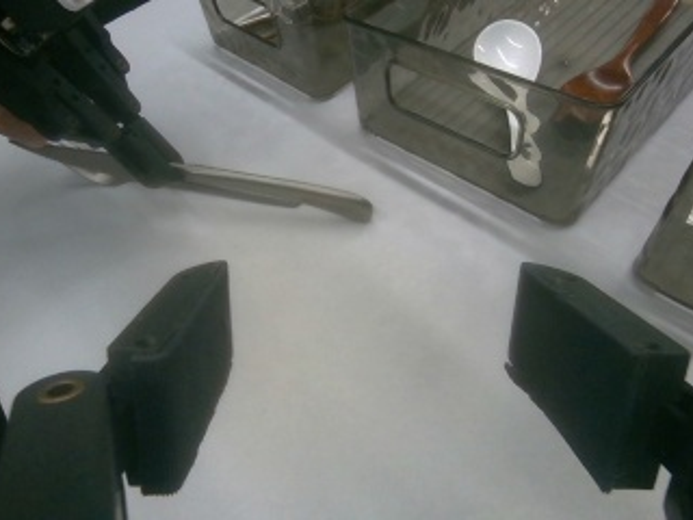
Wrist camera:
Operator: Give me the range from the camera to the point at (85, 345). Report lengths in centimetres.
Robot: 24.5 centimetres
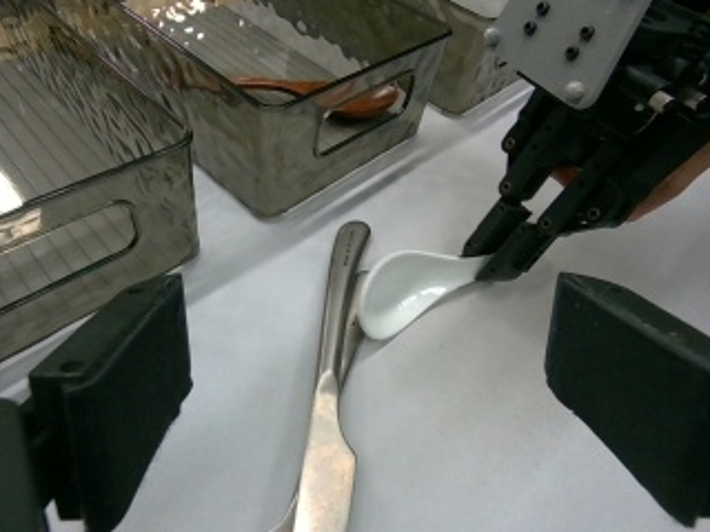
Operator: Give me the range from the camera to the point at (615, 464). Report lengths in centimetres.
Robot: 22.2 centimetres
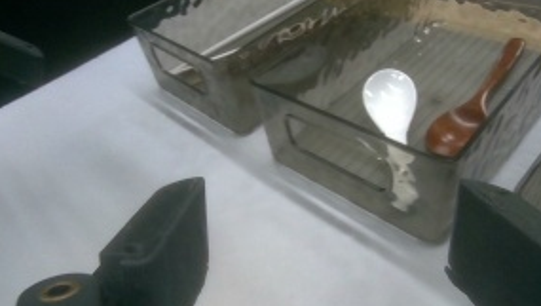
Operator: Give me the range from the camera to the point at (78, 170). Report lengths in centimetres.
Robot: 38.1 centimetres
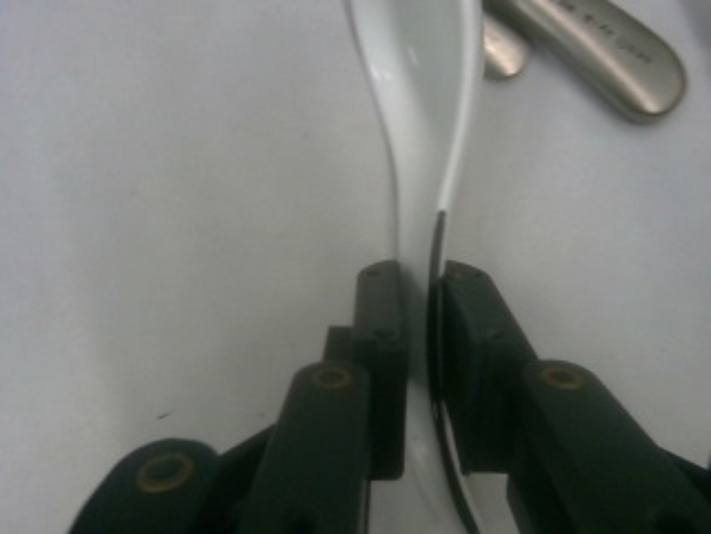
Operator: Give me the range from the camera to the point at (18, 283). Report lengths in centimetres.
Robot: 12.8 centimetres
